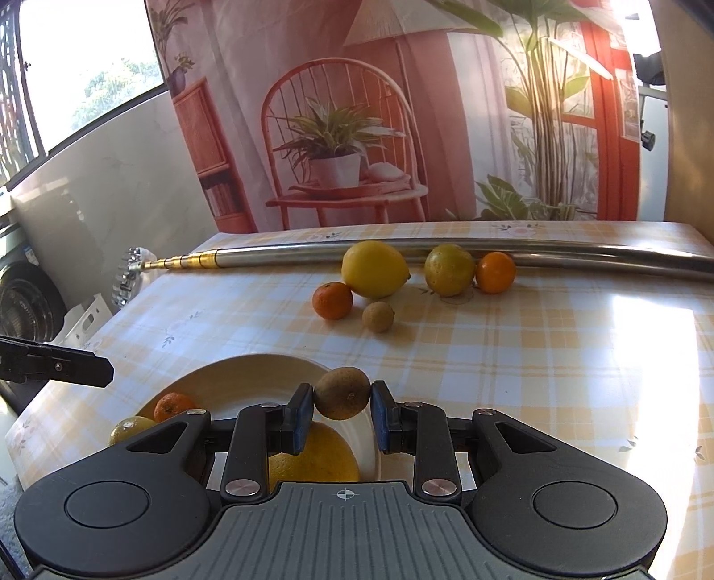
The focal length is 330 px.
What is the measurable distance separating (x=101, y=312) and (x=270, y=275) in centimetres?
109.5

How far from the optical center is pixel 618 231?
0.327 metres

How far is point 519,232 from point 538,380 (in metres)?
0.253

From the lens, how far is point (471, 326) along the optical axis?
0.262 m

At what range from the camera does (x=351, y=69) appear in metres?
0.602

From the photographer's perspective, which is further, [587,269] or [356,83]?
[356,83]

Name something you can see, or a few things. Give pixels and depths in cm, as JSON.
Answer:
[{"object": "small brown fruit", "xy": [342, 393], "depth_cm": 13.9}]

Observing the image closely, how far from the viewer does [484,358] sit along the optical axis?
0.757ft

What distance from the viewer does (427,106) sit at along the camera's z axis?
0.599 meters

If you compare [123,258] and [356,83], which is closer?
[356,83]

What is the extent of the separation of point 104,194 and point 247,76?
0.863 m

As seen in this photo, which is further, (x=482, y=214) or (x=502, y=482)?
(x=482, y=214)

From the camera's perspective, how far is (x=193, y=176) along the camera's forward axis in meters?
1.215

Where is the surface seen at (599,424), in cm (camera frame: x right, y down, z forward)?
(16.0, 7.0, 15.5)

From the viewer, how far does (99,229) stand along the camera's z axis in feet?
3.748

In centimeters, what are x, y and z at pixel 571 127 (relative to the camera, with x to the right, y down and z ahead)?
(45.1, -36.6, 47.1)

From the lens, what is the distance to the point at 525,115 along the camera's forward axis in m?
0.511

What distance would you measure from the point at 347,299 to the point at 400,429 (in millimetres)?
213
